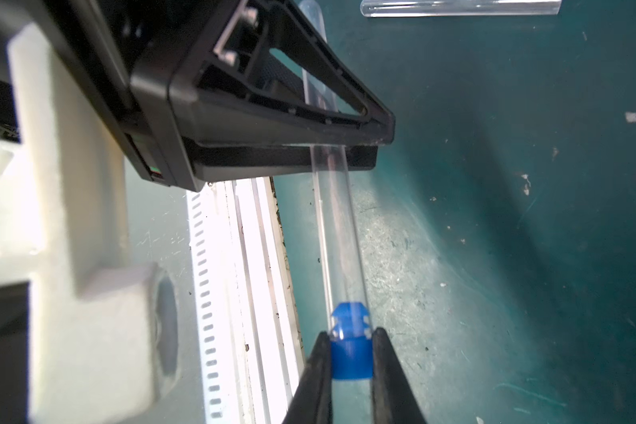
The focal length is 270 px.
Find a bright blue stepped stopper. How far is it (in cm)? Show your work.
Position in the image: (351, 357)
Endpoints: (331, 342), (371, 340)
Size in the image = sqrt((371 - 331)^2 + (342 - 340)^2) = 40 px
Actual size: about 1.3 cm
Depth = focal length * actual size / size in the image = 270 * 1.3 / 40 = 8.8 cm
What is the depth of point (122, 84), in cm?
8.2
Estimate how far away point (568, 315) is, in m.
0.152
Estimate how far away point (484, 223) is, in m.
0.179
